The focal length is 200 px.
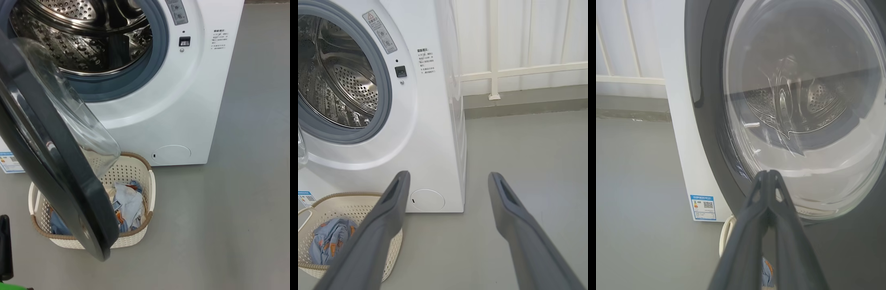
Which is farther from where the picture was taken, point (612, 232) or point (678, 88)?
point (612, 232)

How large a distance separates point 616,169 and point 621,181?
0.093 metres

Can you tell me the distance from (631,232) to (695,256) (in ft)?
0.697

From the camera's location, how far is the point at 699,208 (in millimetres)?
613

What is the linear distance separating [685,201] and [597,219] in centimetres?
25.9

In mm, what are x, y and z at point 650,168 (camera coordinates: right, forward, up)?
(-376, 903, -99)

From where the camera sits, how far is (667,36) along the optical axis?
1.250ft

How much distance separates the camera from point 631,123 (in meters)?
1.240

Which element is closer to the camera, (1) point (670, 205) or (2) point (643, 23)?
(1) point (670, 205)

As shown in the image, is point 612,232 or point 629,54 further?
point 629,54

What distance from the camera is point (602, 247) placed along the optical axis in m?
0.598

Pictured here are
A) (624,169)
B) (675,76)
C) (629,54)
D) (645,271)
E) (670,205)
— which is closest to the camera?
(675,76)

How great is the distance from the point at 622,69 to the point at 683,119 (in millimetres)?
918

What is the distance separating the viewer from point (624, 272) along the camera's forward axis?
0.536 metres

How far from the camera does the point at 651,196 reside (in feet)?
2.515

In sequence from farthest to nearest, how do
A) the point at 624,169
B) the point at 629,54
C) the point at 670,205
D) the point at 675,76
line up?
the point at 629,54 → the point at 624,169 → the point at 670,205 → the point at 675,76

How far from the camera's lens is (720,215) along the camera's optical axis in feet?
2.028

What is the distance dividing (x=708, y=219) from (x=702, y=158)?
0.228 metres

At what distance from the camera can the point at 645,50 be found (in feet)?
3.561

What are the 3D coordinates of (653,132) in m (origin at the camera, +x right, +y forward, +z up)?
(-0.473, 1.166, 0.071)

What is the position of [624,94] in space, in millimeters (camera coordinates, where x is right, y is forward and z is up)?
(-689, 1283, 299)

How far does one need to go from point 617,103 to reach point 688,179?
3.134ft

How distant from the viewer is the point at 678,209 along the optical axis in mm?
708
